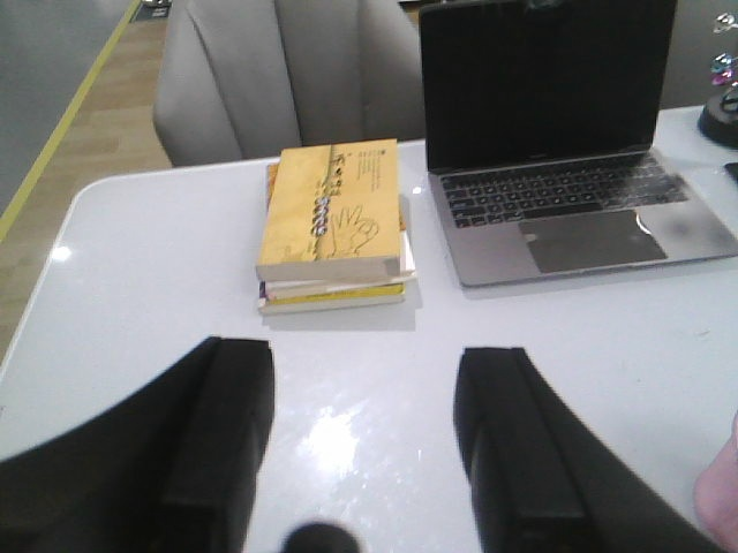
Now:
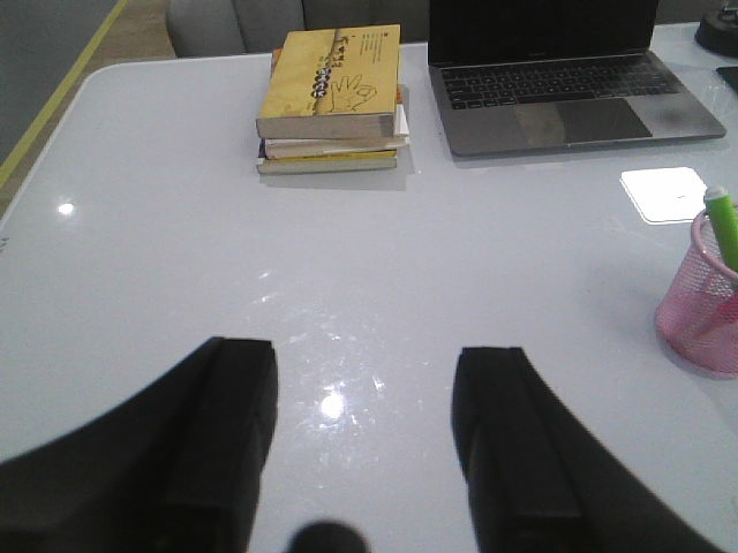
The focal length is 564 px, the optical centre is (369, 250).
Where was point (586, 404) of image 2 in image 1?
out of view
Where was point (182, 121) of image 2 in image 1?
[178, 249]
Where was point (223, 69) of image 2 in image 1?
[217, 182]
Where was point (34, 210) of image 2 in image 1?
[25, 372]
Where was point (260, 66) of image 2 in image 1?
[255, 176]
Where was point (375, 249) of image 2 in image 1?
[388, 412]
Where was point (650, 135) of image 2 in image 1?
[665, 256]
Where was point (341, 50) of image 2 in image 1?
[338, 172]
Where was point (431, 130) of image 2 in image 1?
[437, 253]
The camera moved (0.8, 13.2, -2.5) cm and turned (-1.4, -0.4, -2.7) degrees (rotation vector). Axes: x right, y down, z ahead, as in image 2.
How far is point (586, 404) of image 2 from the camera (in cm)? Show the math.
In image 1: out of view, so can't triangulate
Estimated depth ~ 40.6 cm
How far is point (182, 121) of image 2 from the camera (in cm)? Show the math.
In image 1: (178, 249)
Lens distortion: small
Corrected for the turn = (178, 249) rotated by (1.4, 0.4, 2.7) degrees = (183, 226)
Parallax in y = 226 - 121 = 105 px
Pixels from centre = 226 - 250 = -24 px
Depth = (focal length * move down - pixels from centre * move ahead) / parallax = (564 * 13.2 - (-24) * (-2.5)) / 105 = (7444.8 - 60) / 105 = 7384.8 / 105 = 70.3 cm
